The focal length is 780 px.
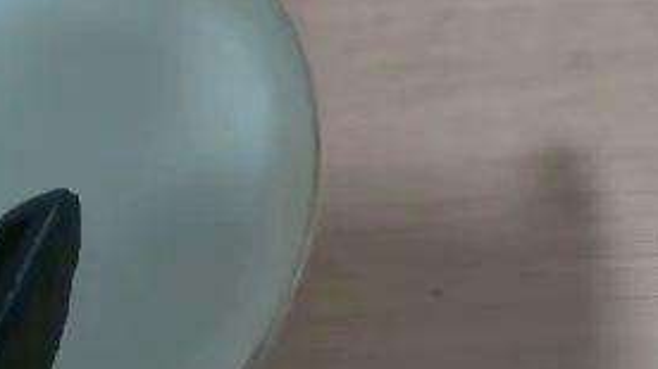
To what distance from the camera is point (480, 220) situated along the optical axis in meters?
0.17

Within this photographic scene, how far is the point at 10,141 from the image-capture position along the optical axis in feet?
0.62

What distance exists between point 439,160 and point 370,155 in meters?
0.02

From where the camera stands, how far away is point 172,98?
0.612ft

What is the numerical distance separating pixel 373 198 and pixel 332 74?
32mm

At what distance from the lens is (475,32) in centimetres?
18.5

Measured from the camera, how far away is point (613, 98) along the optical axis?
17.7cm

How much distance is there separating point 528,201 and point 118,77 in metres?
0.10

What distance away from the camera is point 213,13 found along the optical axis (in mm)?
182

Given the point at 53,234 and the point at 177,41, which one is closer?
the point at 53,234

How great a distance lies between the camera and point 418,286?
16.9 cm

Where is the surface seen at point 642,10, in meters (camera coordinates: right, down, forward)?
(0.072, -0.040, 0.183)

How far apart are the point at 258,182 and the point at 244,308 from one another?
28 millimetres

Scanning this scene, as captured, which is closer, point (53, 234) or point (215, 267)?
point (53, 234)

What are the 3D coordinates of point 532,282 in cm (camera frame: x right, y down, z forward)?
(4.3, 2.1, 16.7)

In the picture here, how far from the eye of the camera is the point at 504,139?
0.18 meters

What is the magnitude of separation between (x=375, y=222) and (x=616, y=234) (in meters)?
0.05

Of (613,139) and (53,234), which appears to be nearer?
(53,234)

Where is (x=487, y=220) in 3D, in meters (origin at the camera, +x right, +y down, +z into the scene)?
(0.034, 0.008, 0.172)

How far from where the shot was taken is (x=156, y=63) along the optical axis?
0.19 meters

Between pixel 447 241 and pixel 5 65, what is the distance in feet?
0.38
